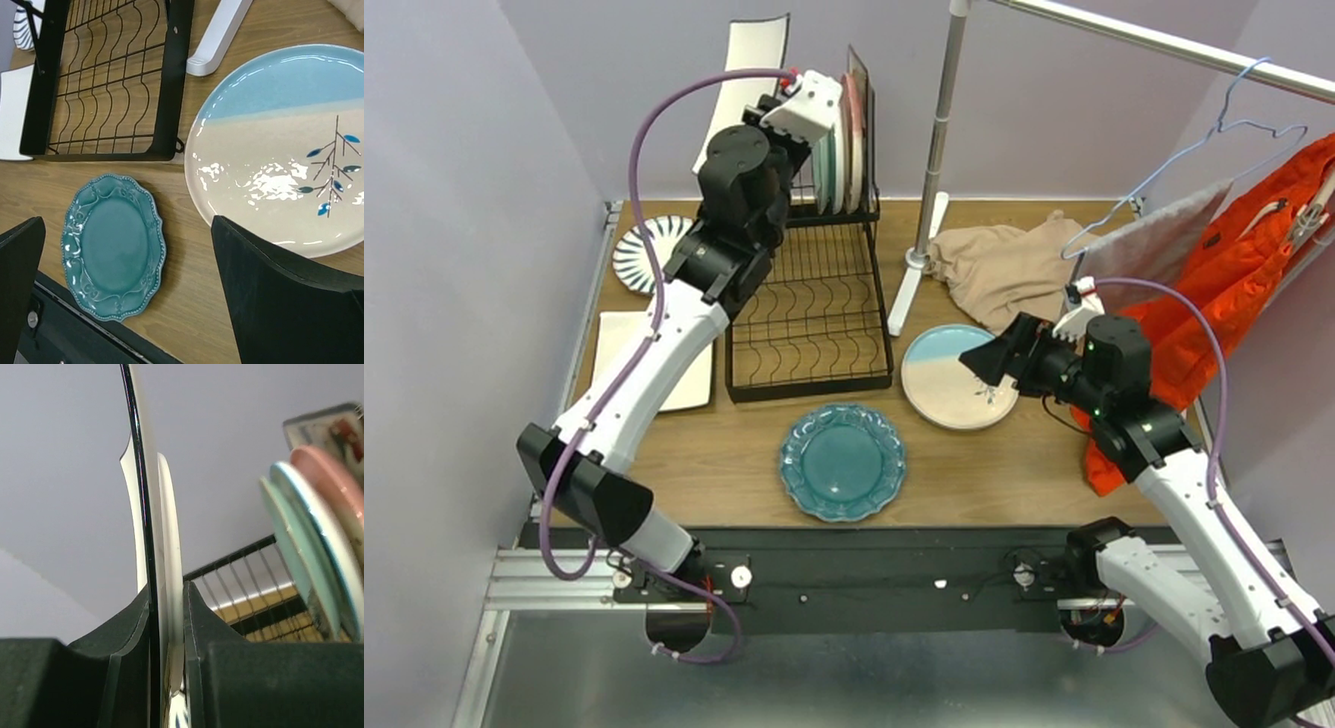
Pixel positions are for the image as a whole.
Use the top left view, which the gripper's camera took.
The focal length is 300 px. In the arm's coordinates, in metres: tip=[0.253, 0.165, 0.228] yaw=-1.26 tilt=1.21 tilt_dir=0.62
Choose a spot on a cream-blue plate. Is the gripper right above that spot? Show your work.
Cream-blue plate: pixel (296, 144)
Spot straight below the gripper: (257, 236)
Error right in the picture: about 0.046 m
Error up in the picture: about 0.086 m
Picture right, in the arm's axes = (cos(yaw), sin(yaw)) = (cos(-1.26), sin(-1.26)) = (0.306, -0.952)
Picture up, in the arm's axes = (-sin(yaw), cos(yaw)) = (0.952, 0.306)
Move = error right * picture right + error up * picture up = 0.046 * (0.306, -0.952) + 0.086 * (0.952, 0.306) = (0.096, -0.017) m
Goal = tip + move = (0.253, 0.165) + (0.096, -0.017) = (0.349, 0.148) m
Distance to move = sqrt(0.096^2 + (-0.017)^2) = 0.097 m
Lined up (within 0.02 m)? 0.097 >= 0.02, so no
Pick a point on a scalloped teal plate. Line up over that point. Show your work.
Scalloped teal plate: pixel (114, 254)
Spot straight below the gripper: (257, 236)
Error right in the picture: about -0.208 m
Error up in the picture: about -0.016 m
Picture right, in the arm's axes = (cos(yaw), sin(yaw)) = (cos(-1.26), sin(-1.26)) = (0.306, -0.952)
Picture up, in the arm's axes = (-sin(yaw), cos(yaw)) = (0.952, 0.306)
Move = error right * picture right + error up * picture up = -0.208 * (0.306, -0.952) + (-0.016) * (0.952, 0.306) = (-0.079, 0.193) m
Goal = tip + move = (0.253, 0.165) + (-0.079, 0.193) = (0.174, 0.358) m
Distance to move = sqrt((-0.079)^2 + 0.193^2) = 0.209 m
Lined up to begin with (within 0.02 m)? 0.209 >= 0.02, so no
